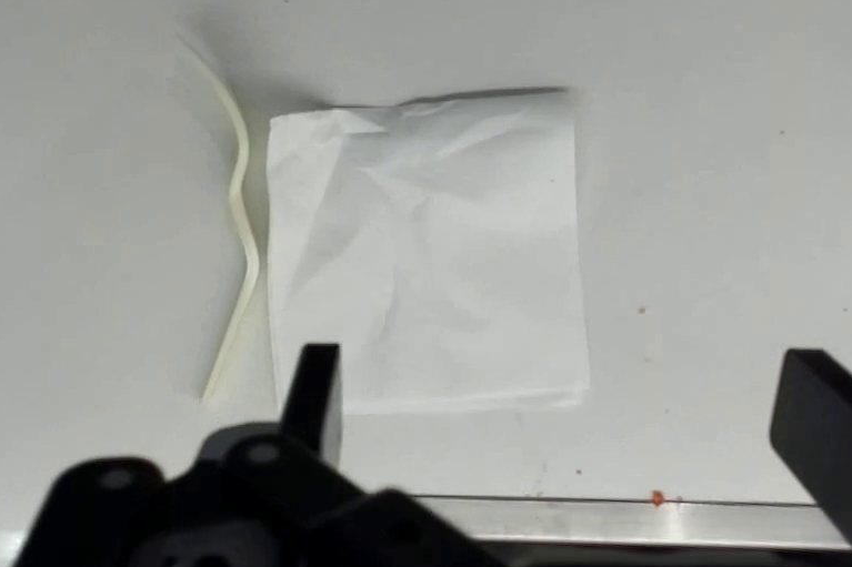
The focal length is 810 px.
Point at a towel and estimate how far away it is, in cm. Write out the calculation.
Location: (423, 257)
Endpoints: (267, 267), (578, 248)
Size in the image = √((578 − 267)² + (267 − 248)²) = 312 px
True size ≈ 12.2 cm
Distance from the camera = focal length × true size ÷ size in the image = 810 × 12.2 ÷ 312 = 31.7 cm
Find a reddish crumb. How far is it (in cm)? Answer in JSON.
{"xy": [658, 498], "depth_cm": 32.4}
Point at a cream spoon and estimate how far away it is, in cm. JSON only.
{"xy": [237, 189], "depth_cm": 30.9}
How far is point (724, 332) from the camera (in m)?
0.31
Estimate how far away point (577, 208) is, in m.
0.31
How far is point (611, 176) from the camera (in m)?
0.31
